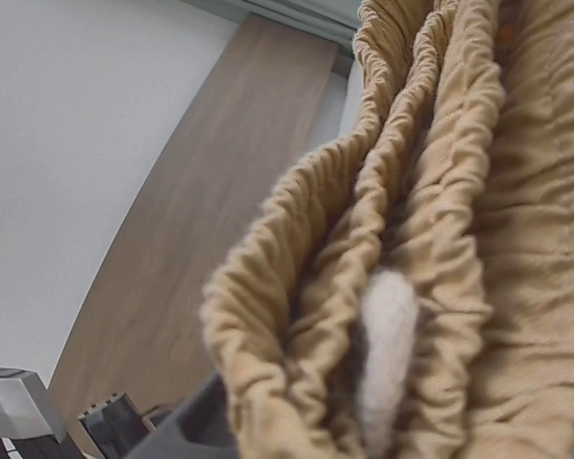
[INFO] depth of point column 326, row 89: 1.286 metres
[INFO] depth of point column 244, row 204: 1.069 metres
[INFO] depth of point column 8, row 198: 0.964 metres
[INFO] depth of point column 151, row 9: 1.258 metres
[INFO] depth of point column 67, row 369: 0.868 metres
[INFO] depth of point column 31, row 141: 1.018 metres
